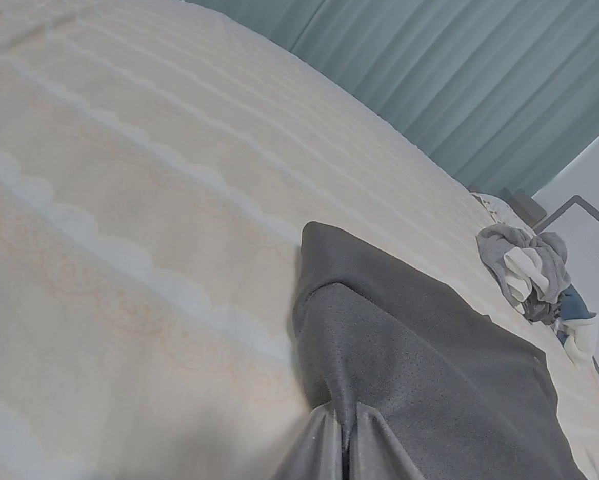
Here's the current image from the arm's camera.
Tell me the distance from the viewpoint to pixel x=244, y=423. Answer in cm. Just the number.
8.0
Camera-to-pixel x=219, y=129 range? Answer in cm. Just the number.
21.7
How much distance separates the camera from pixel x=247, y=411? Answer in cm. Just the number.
8.4
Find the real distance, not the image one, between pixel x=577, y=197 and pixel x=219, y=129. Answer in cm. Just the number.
171.4
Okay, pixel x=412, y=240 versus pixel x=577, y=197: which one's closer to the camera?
pixel x=412, y=240
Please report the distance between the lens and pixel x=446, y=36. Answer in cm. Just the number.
107.9
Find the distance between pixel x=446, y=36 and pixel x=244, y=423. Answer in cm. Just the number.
169.5
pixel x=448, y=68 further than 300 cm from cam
no
